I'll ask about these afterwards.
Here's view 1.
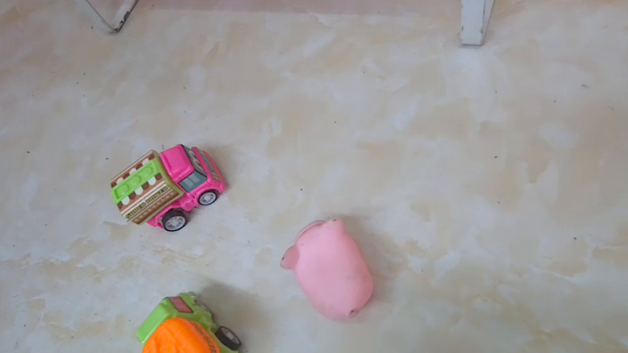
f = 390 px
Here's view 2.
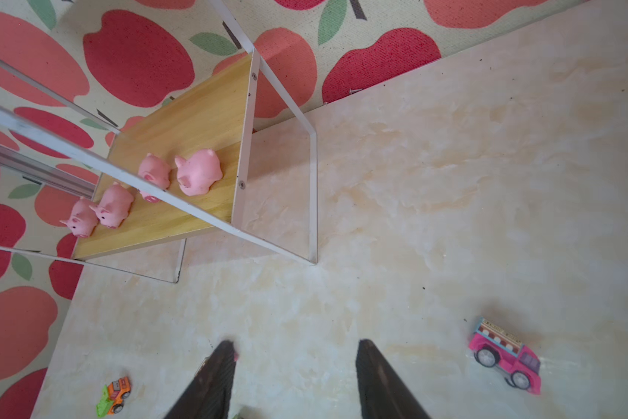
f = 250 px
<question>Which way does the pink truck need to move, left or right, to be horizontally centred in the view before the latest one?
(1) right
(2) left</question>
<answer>(1) right</answer>
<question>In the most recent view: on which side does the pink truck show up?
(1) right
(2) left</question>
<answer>(1) right</answer>
